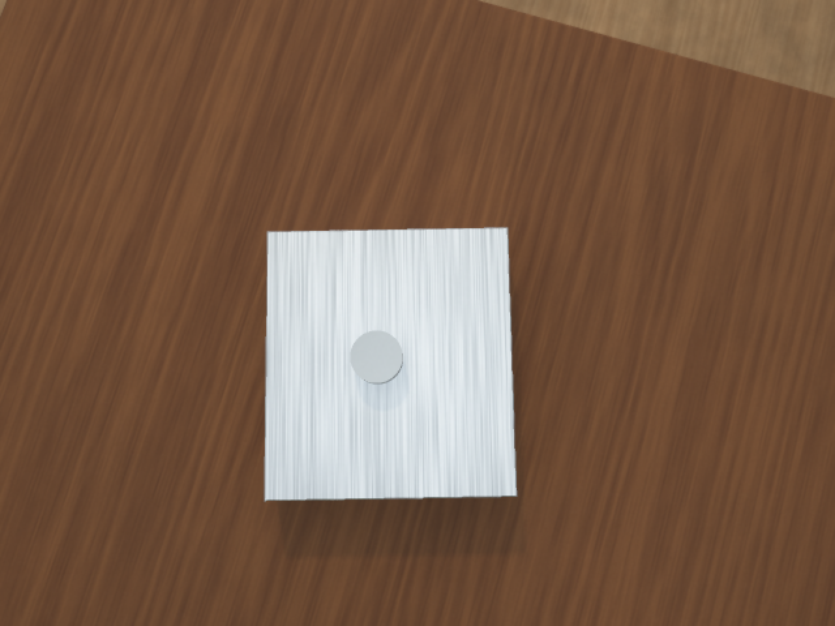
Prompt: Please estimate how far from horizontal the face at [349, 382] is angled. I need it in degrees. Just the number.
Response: 0

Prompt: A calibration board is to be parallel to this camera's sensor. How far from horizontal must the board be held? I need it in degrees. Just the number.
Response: 8

